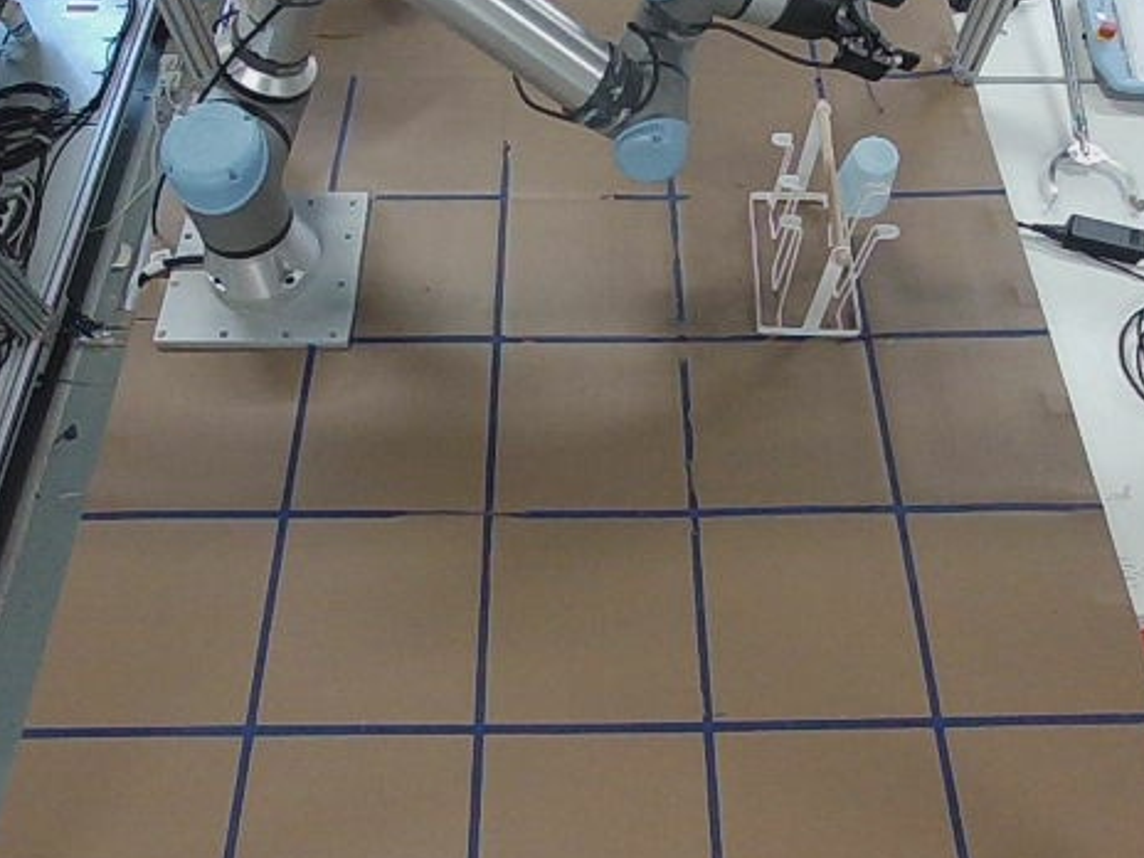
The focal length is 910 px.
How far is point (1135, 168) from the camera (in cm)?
140.9
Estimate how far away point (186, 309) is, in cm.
118.5
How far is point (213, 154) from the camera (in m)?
1.026
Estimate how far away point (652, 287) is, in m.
1.219
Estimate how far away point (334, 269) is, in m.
1.218
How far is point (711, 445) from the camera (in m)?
1.103
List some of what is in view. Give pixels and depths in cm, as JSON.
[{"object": "blue plastic cup", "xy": [866, 173], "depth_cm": 112.1}, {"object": "white wire cup rack", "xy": [804, 267], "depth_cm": 121.9}, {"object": "grey claw tool", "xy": [1078, 154], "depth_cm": 141.1}, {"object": "black power adapter", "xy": [1083, 230], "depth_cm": 133.2}]
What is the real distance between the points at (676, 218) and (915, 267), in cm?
33.0
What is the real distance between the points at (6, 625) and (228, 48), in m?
1.376
